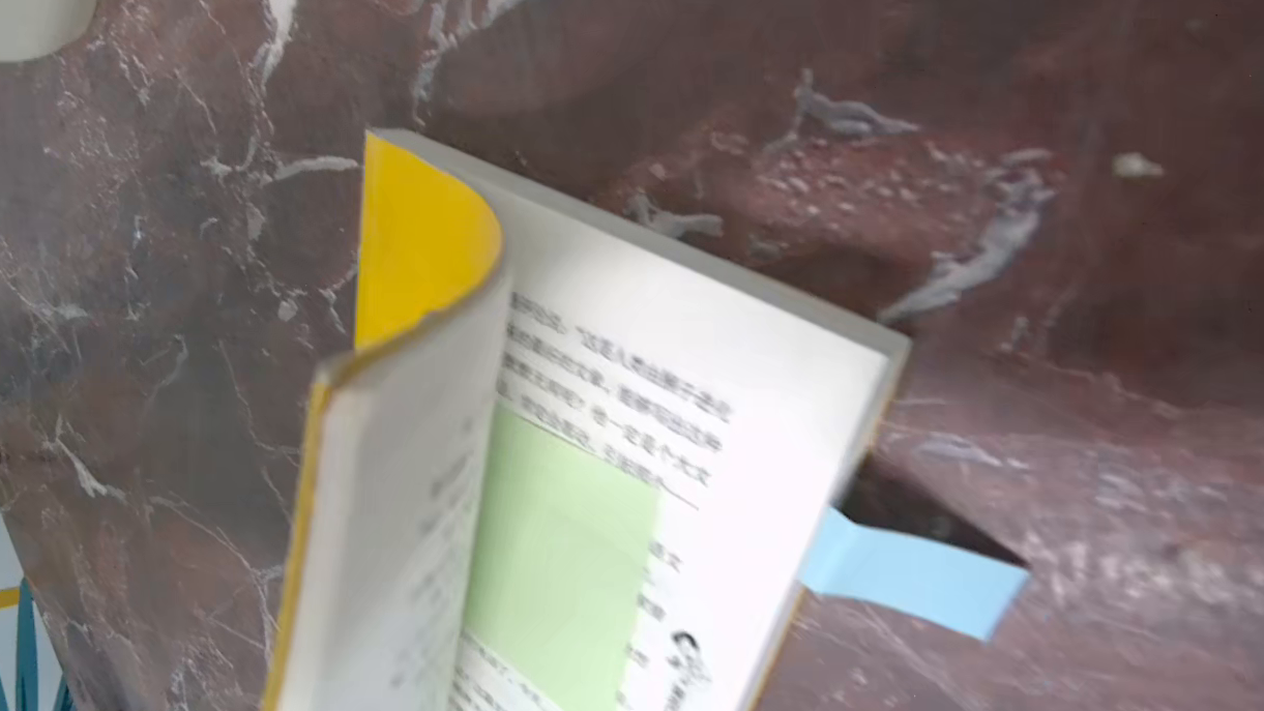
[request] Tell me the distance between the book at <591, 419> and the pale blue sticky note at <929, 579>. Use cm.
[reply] about 7.9 cm
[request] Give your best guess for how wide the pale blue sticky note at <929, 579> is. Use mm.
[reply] about 16 mm
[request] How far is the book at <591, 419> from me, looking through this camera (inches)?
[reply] about 6.6 in
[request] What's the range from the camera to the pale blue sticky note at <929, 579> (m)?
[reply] about 0.147 m
